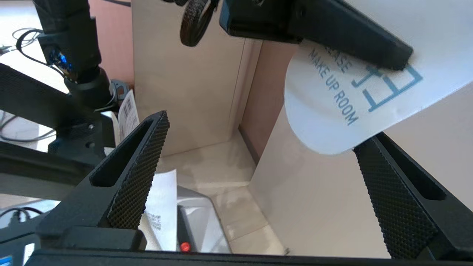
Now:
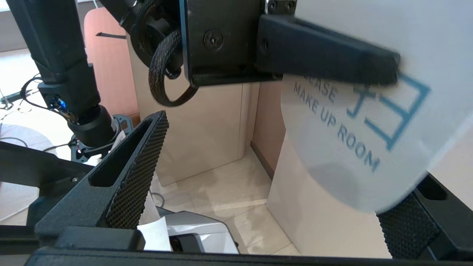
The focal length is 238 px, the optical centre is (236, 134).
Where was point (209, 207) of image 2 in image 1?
[193, 184]
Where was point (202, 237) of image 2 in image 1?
[188, 211]
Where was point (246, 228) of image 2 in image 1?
[227, 207]
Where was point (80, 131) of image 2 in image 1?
[77, 90]
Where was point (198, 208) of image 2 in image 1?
[182, 184]
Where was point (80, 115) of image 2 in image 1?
[79, 73]
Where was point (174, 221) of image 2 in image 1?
hidden
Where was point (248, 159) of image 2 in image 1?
[234, 142]
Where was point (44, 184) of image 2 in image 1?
[60, 127]
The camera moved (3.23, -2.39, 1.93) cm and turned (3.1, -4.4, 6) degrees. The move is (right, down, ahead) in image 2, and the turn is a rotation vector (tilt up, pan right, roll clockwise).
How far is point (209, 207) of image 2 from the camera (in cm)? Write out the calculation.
Match in image 1: (193, 184)
Lens distortion: small
Without the rotation = (193, 184) rotated by (-3.1, 4.4, -6) degrees = (217, 200)
Shift in x = 217 - 209 = 8 px, too small to triangulate
Depth by eye ≈ 101.1 cm
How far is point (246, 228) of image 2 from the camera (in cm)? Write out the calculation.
Match in image 1: (227, 207)
Lens distortion: small
Without the rotation = (227, 207) rotated by (-3.1, 4.4, -6) degrees = (254, 221)
Shift in x = 254 - 246 = 8 px, too small to triangulate
Depth by eye ≈ 94.7 cm
